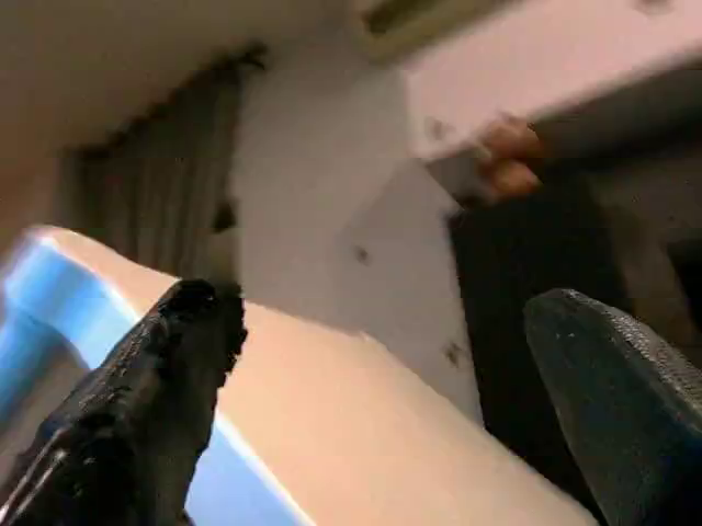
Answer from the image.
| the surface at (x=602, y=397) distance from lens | 73 mm |
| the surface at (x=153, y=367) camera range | 64 mm |
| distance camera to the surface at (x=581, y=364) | 77 mm |
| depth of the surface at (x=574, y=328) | 80 mm |
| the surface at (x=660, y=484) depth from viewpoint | 62 mm |
